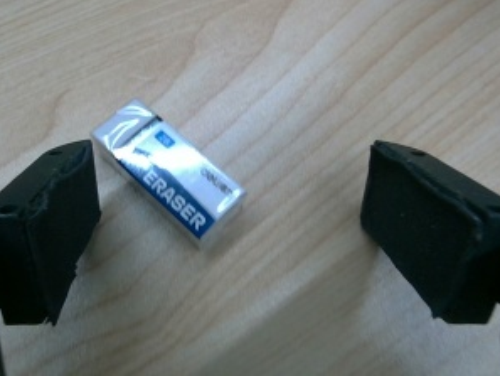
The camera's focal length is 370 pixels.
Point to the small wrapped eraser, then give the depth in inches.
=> x=170, y=182, 3.6 inches
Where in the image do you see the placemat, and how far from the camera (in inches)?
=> I can't spot any placemat.
